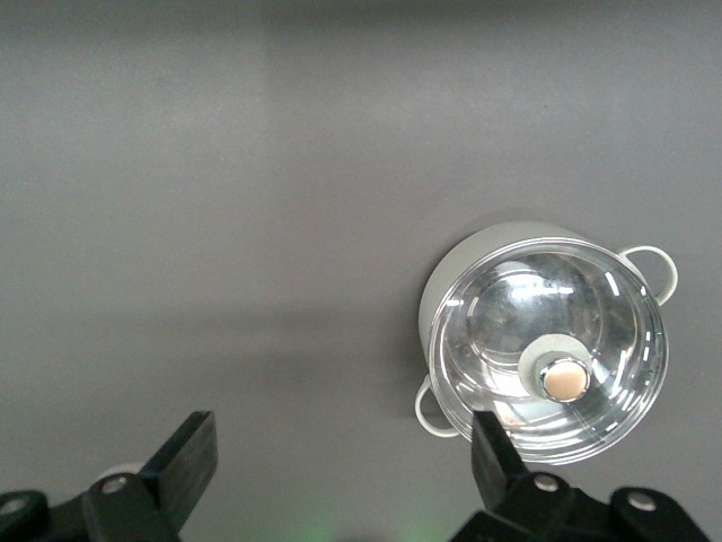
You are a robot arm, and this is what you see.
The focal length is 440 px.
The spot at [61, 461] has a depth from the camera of 66.2 centimeters.
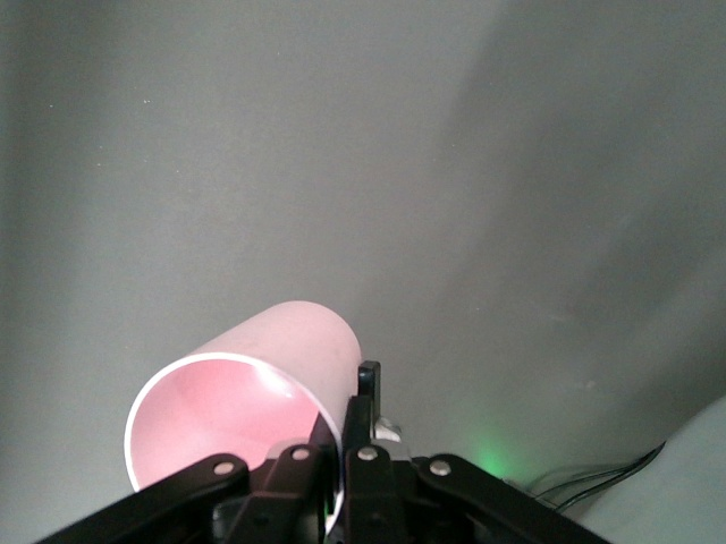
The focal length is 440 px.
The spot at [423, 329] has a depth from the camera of 62.9 centimeters.
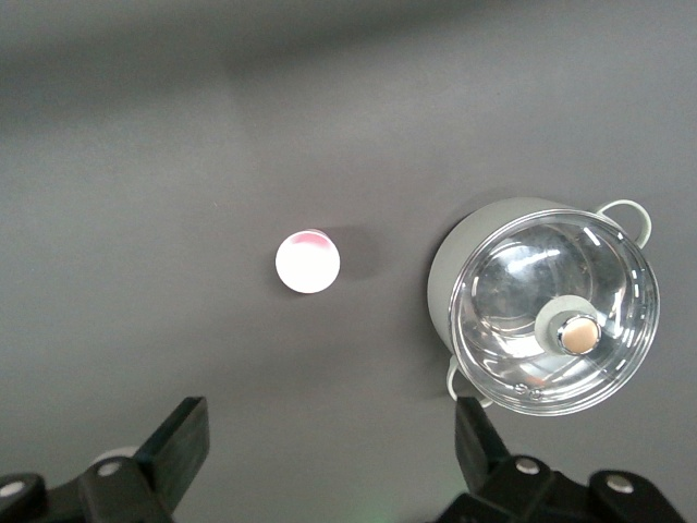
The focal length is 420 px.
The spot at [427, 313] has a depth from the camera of 61.3 centimeters.
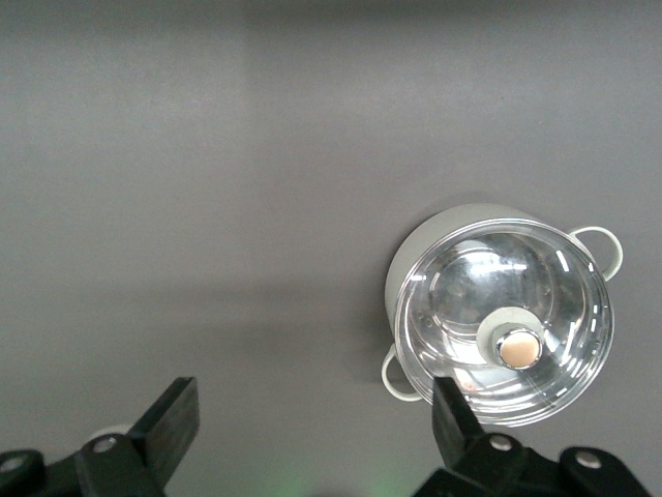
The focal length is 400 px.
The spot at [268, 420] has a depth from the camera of 63.8 centimeters.
